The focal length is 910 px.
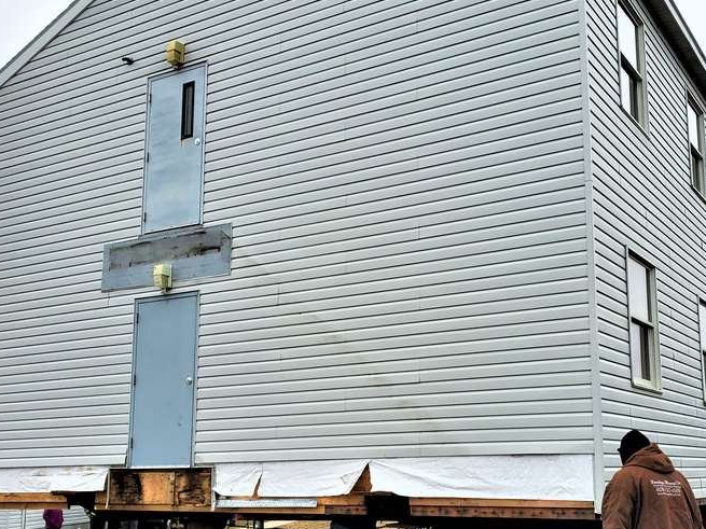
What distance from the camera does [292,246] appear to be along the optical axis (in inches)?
436

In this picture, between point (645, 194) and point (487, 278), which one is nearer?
point (487, 278)

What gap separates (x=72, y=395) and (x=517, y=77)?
716 cm

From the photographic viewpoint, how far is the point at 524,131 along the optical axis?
968 centimetres

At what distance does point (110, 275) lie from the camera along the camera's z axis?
12487 millimetres

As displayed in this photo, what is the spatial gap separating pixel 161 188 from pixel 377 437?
186 inches

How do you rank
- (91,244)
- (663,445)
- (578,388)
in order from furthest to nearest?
1. (91,244)
2. (663,445)
3. (578,388)

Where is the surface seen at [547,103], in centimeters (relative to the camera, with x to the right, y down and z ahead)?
(206, -170, 960)

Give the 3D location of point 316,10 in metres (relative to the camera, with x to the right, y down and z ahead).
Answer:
(-0.44, -3.17, 11.61)

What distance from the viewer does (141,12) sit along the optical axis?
13.3m

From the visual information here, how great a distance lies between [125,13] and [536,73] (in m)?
6.58

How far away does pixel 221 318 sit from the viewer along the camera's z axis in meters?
11.5

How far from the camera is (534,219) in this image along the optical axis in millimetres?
9370

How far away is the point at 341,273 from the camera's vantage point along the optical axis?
10611 millimetres

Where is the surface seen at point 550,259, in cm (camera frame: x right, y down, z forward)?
(202, -6, 918)

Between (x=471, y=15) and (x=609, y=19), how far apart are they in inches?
67.9

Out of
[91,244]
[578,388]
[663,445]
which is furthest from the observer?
[91,244]

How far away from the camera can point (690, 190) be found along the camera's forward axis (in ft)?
44.7

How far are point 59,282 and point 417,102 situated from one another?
5.75 m

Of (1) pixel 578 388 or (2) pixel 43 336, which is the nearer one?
(1) pixel 578 388

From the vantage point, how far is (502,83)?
9.96 m

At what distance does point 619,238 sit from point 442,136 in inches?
89.8

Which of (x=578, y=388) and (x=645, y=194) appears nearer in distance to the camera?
(x=578, y=388)
